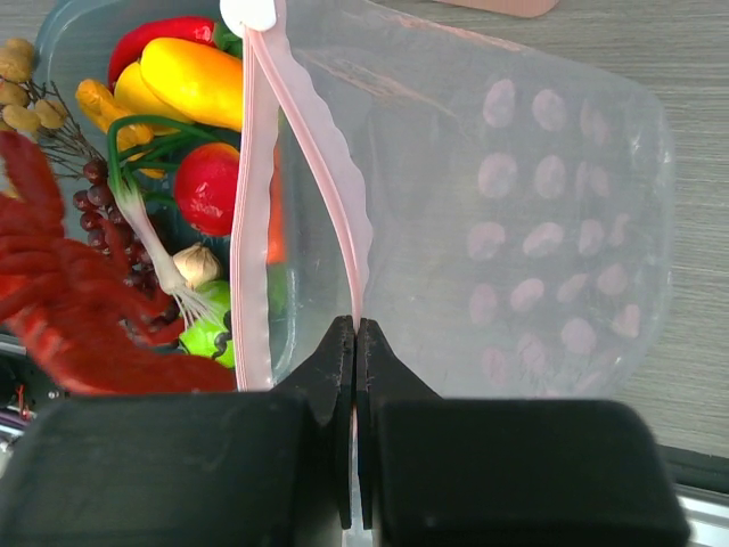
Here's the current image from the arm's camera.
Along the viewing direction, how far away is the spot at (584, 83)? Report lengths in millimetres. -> 352 mm from the camera.
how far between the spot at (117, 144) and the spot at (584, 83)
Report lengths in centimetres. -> It's about 39.7 cm.
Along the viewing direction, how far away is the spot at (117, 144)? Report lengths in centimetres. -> The camera is 39.0 cm from the spot at (117, 144).
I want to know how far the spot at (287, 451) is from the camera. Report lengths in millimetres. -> It's roughly 37 mm from the lens.
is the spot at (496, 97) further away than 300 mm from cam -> Yes
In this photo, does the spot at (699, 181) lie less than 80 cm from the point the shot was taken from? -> Yes
